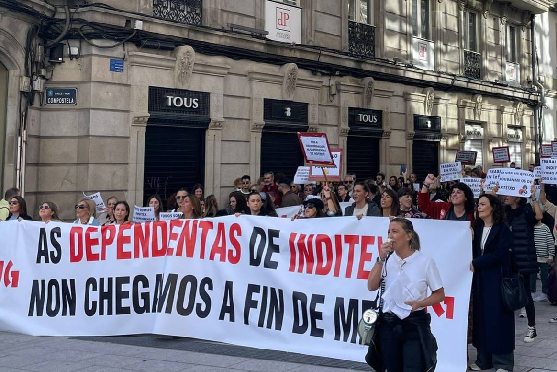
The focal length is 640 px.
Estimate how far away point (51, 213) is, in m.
8.23
